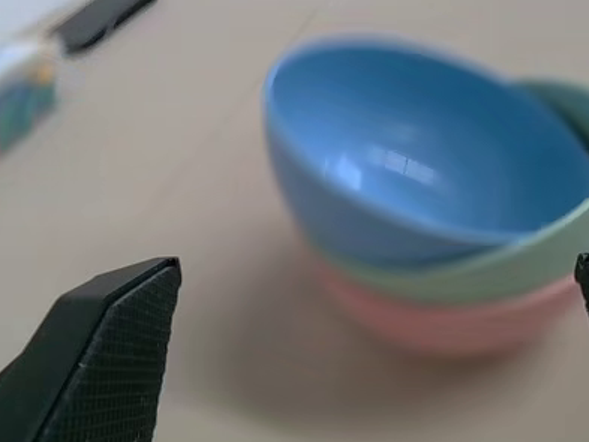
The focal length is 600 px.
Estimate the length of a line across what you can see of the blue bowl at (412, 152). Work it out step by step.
Real size ~ 13.0 cm
Opposite edges: (270, 152), (586, 152)
Size in pixels = 586 - 270 = 316 px
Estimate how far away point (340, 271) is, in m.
0.23
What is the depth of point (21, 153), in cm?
49.8
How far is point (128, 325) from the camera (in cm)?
7.8
